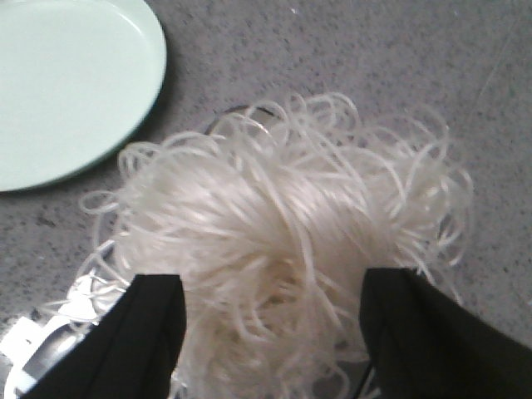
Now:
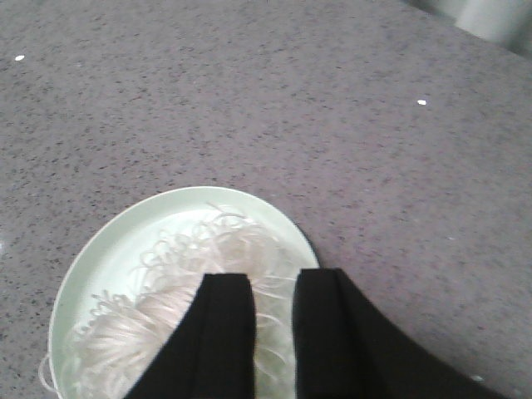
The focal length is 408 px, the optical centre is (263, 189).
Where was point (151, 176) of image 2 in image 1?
out of view
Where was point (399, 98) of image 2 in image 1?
out of view
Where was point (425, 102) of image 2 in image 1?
out of view
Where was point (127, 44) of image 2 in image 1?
out of view
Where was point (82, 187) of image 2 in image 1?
out of view
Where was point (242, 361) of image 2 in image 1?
on the gripper
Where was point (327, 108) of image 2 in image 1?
out of view
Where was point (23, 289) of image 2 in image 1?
out of view
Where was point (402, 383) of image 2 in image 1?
on the gripper
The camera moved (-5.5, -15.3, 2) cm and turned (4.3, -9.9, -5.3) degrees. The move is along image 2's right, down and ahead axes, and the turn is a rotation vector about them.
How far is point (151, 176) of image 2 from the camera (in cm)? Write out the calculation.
In image 1: out of view, so can't triangulate
Depth ≈ 34.9 cm
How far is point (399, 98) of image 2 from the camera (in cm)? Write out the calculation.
In image 1: out of view, so can't triangulate
Depth ≈ 37.4 cm
